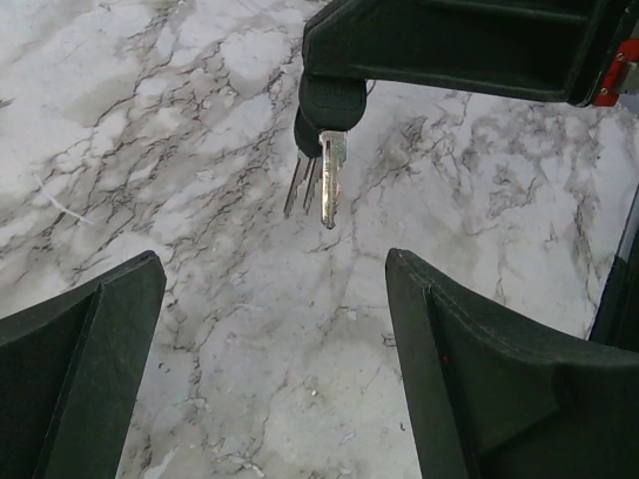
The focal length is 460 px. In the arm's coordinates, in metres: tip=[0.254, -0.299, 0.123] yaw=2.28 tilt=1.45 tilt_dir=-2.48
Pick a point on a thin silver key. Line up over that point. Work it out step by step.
Thin silver key: at (331, 139)
Where the gripper would land: (200, 347)
Offset right in the picture ≈ 0.009 m
Offset up in the picture ≈ 0.032 m
Picture right, in the arm's axes = (cos(yaw), sin(yaw)) = (cos(2.28), sin(2.28)) = (-0.651, 0.759)
Picture up, in the arm's axes = (-sin(yaw), cos(yaw)) = (-0.759, -0.651)
Move = offset right · picture right + offset up · picture up = 0.009 · (-0.651, 0.759) + 0.032 · (-0.759, -0.651) = (-0.030, -0.014) m
Target = tip + move = (0.254, -0.299) + (-0.030, -0.014) = (0.224, -0.313) m
Length of the move = √((-0.030)² + (-0.014)²) = 0.033 m
Lined up already (within 0.02 m)? 0.033 ≥ 0.02, so no
